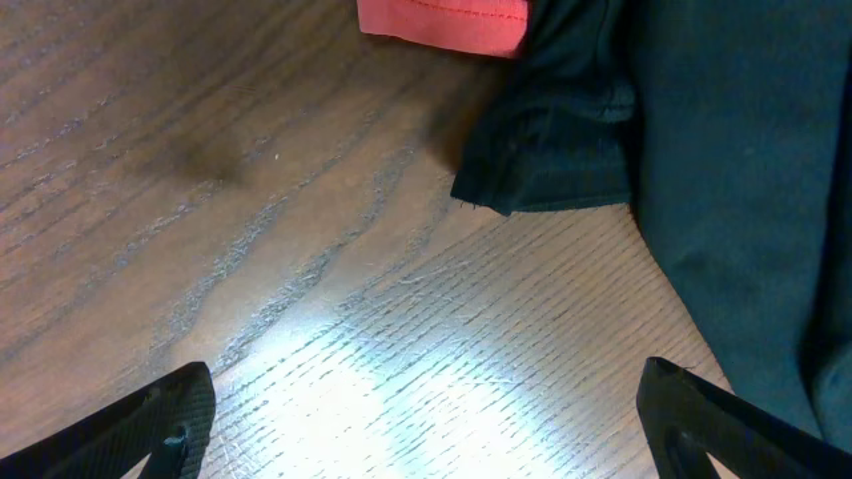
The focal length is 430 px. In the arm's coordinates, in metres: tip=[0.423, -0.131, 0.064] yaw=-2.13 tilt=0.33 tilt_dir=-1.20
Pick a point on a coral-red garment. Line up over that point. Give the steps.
Coral-red garment: pixel (466, 25)
Spot straight below the gripper: (384, 295)
Gap right in the image ≈ 0.025 m
Gap up in the image ≈ 0.095 m
Image right, in the arm's axes = (cos(yaw), sin(yaw)) = (cos(-2.13), sin(-2.13)) = (-0.531, -0.848)
Image up, in the arm's axes = (-sin(yaw), cos(yaw)) = (0.848, -0.531)
Move = gap right * image right + gap up * image up = 0.025 * (-0.531, -0.848) + 0.095 * (0.848, -0.531) = (0.067, -0.072) m
Goal = tip + move = (0.423, -0.131) + (0.067, -0.072) = (0.490, -0.203) m
Length of the move = sqrt(0.067^2 + (-0.072)^2) = 0.098 m
Lined up before the move (within 0.02 m)? 0.098 >= 0.02, so no
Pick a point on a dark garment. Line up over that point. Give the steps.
Dark garment: pixel (738, 64)
Spot straight below the gripper: (384, 295)
Gap right in the image ≈ 0.116 m
Gap up in the image ≈ 0.084 m
Image right, in the arm's axes = (cos(yaw), sin(yaw)) = (cos(-2.13), sin(-2.13)) = (-0.531, -0.848)
Image up, in the arm's axes = (-sin(yaw), cos(yaw)) = (0.848, -0.531)
Move = gap right * image right + gap up * image up = 0.116 * (-0.531, -0.848) + 0.084 * (0.848, -0.531) = (0.010, -0.143) m
Goal = tip + move = (0.423, -0.131) + (0.010, -0.143) = (0.433, -0.274) m
Length of the move = sqrt(0.010^2 + (-0.143)^2) = 0.143 m
Lined up before the move (within 0.02 m)? 0.143 >= 0.02, so no
